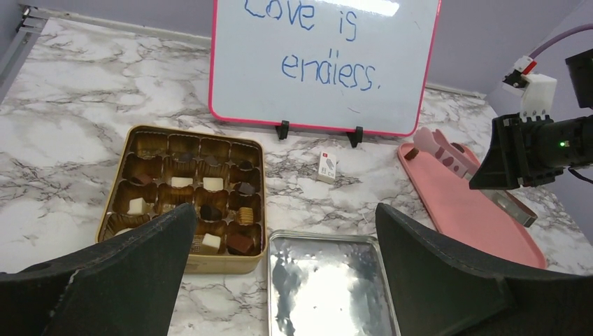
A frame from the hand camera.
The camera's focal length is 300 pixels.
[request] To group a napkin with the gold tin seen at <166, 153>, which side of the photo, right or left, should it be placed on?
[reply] left
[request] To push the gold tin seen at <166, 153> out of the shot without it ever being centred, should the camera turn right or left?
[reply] right
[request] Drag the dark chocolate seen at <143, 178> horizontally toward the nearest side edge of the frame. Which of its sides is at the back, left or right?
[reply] right
